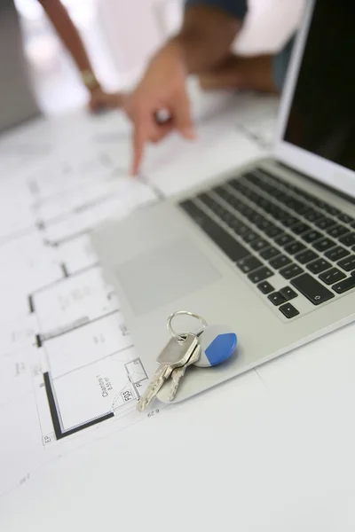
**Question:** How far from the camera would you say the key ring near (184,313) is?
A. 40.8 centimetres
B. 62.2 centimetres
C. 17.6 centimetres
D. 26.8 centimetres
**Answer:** A. 40.8 centimetres

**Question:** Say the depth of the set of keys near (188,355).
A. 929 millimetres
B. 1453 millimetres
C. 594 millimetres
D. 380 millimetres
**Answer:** D. 380 millimetres

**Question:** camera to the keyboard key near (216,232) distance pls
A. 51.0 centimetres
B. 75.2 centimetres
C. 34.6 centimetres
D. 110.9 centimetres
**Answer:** A. 51.0 centimetres

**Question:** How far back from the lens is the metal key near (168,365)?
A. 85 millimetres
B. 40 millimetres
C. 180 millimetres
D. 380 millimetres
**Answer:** D. 380 millimetres

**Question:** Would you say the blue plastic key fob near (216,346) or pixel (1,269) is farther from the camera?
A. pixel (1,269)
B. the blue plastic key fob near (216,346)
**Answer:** A. pixel (1,269)

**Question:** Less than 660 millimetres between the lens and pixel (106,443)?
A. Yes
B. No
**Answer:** A. Yes

